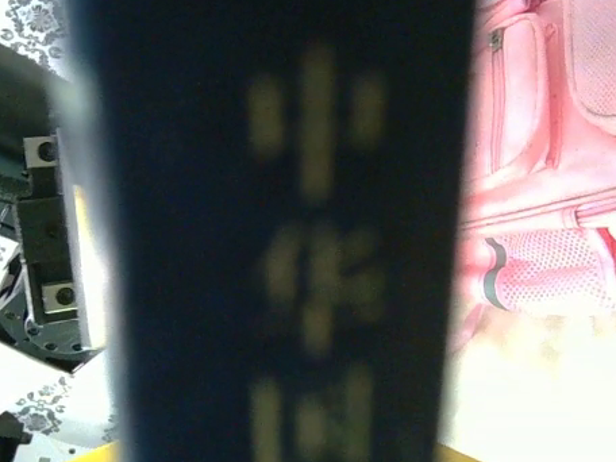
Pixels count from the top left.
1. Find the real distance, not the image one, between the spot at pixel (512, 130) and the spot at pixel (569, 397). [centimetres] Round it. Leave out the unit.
19
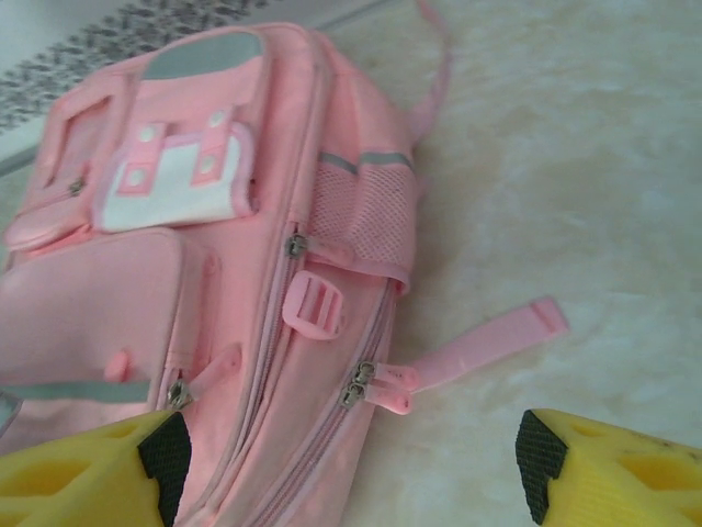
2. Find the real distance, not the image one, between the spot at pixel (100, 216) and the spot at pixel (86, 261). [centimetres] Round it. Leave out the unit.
4
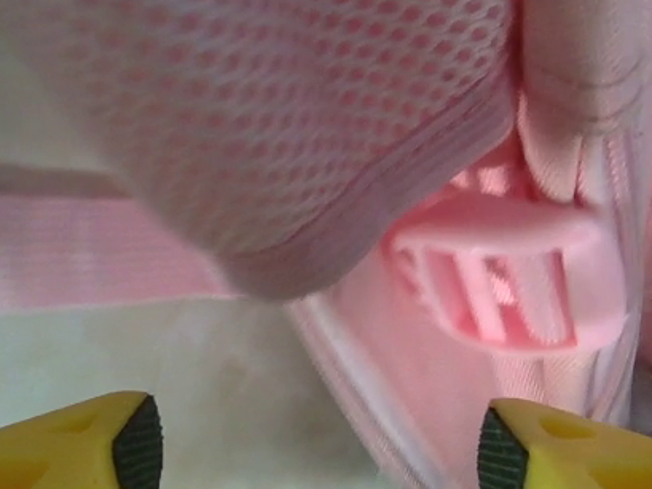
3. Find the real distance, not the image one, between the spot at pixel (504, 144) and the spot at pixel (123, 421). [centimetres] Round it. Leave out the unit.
7
